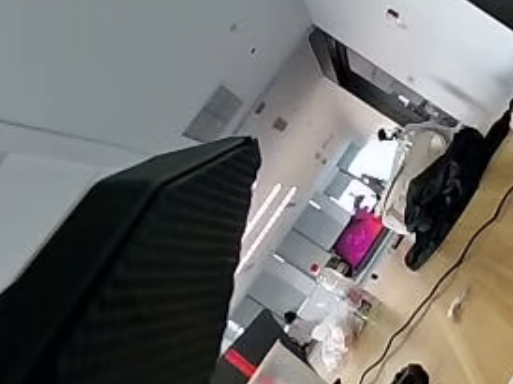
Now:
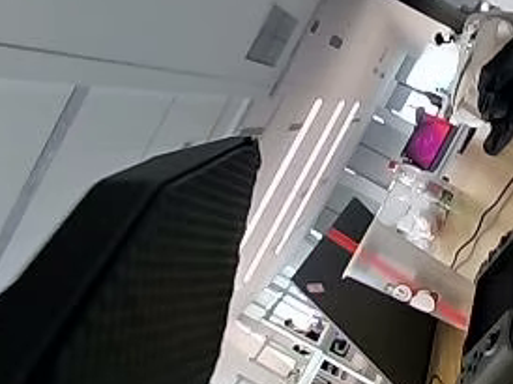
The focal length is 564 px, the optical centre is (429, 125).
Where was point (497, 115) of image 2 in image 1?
[421, 228]
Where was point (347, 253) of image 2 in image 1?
[243, 377]
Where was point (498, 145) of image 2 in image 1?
[418, 260]
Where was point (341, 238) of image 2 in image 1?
[240, 361]
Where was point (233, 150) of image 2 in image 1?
on the gripper
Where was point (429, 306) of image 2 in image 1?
out of view
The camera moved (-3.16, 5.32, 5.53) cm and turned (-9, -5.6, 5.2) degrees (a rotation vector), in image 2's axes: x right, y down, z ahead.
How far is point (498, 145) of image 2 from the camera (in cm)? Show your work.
In image 1: (418, 260)
Lens distortion: small
Corrected for the turn = (418, 260) rotated by (9, 5.6, -5.2) degrees = (481, 167)
Shift in y = 167 − 145 = 22 px
Pixels from centre = 167 − 125 = 42 px
Depth = (focal length × move down − pixels from centre × move ahead) ÷ shift = (564 × 5.32 − 42 × 5.53) ÷ 22 = (3000.48 − 232.26) ÷ 22 = 2768.22 ÷ 22 = 125.8 cm
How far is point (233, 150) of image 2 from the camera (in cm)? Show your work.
In image 1: it moves with the camera, so can't triangulate
Depth ≈ 9.2 cm
